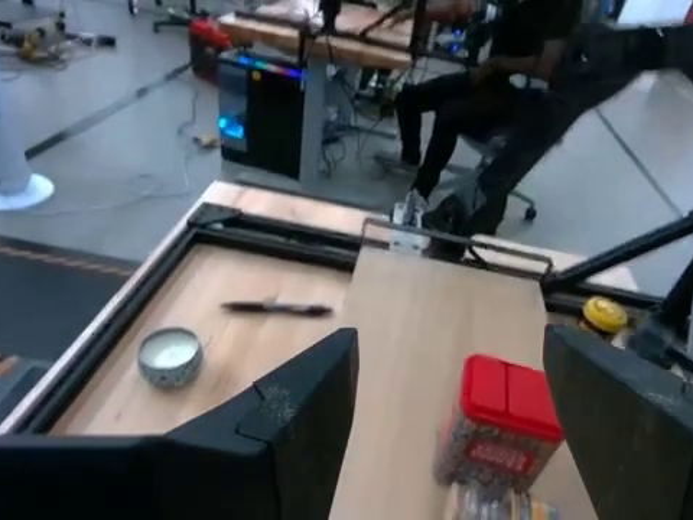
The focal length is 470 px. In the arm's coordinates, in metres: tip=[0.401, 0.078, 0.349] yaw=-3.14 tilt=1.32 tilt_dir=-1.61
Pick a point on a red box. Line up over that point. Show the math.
Red box: pixel (510, 412)
Going straight down, the gripper lands: below the picture
Offset right in the picture ≈ 0.068 m
Offset up in the picture ≈ 0.090 m
Picture right, in the arm's axes = (cos(yaw), sin(yaw)) = (cos(-3.14), sin(-3.14)) = (-1.000, -0.002)
Picture up, in the arm's axes = (-sin(yaw), cos(yaw)) = (0.002, -1.000)
Move = offset right × picture right + offset up × picture up = 0.068 × (-1.000, -0.002) + 0.090 × (0.002, -1.000) = (-0.068, -0.090) m
Target = tip + move = (0.401, 0.078) + (-0.068, -0.090) = (0.333, -0.012) m
Distance to move = √((-0.068)² + (-0.090)²) = 0.113 m
Already lined up (within 0.02 m)? 0.113 ≥ 0.02, so no
